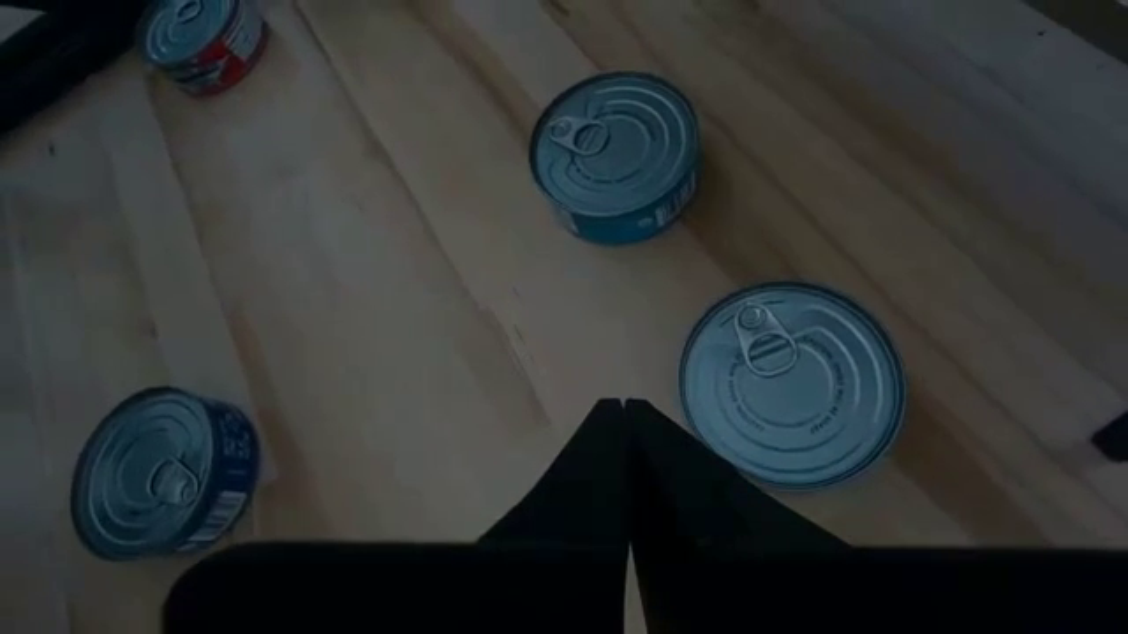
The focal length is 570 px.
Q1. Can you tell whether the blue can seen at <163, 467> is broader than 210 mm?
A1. no

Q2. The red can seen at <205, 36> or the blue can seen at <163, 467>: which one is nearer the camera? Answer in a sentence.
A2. The blue can is in front.

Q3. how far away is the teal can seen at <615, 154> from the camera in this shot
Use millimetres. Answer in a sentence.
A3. I'd say 284 mm.

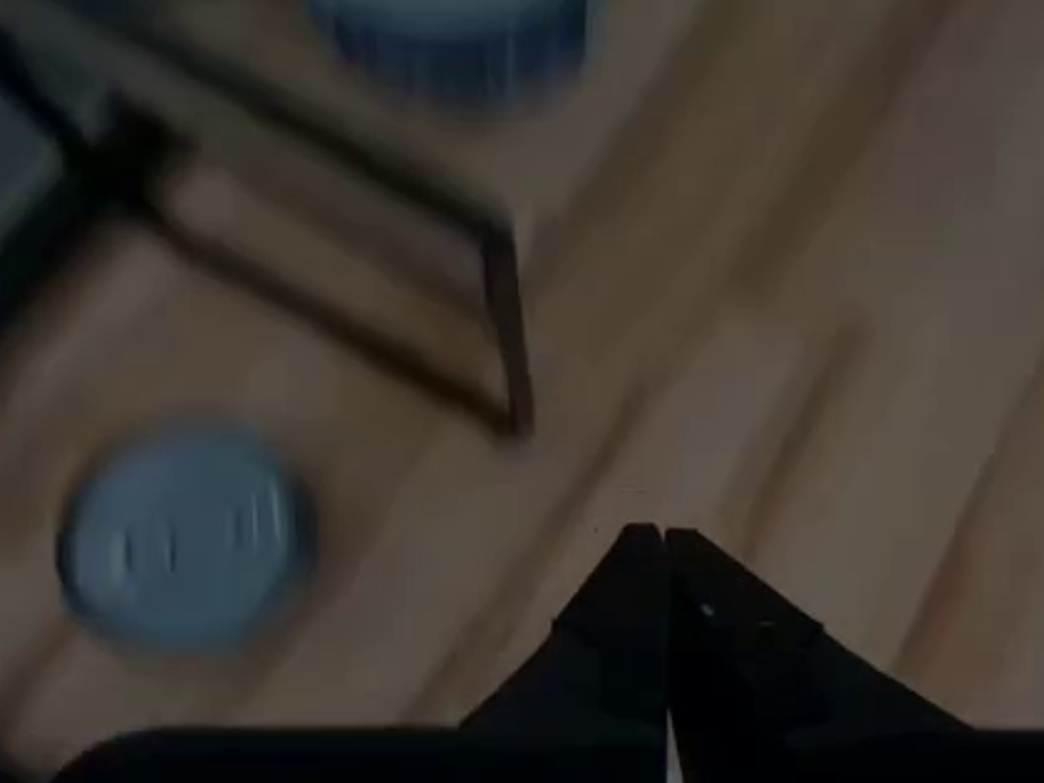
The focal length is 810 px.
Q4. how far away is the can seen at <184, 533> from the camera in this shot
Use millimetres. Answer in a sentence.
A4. I'd say 290 mm.

